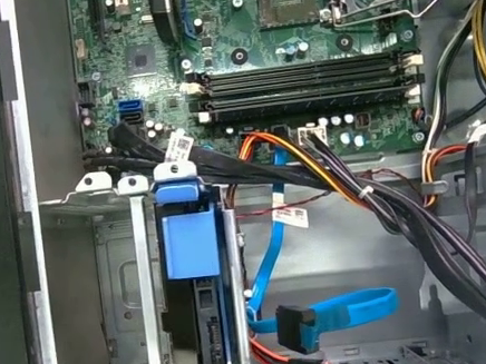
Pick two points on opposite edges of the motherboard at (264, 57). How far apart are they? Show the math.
True size ≈ 24.1 cm
Opposite edges: (75, 57), (420, 57)
Size in pixels = 420 - 75 = 345 px
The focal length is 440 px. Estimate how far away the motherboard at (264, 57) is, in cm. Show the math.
Distance from the camera = focal length * true size / size in pixels = 440 * 24.1 / 345 = 30.7 cm
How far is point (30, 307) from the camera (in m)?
0.175
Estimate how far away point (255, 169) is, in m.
0.259
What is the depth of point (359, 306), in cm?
20.8
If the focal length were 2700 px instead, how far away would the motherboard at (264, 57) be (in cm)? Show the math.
Distance from the camera = focal length * true size / size in pixels = 2700 * 24.1 / 345 = 188.6 cm
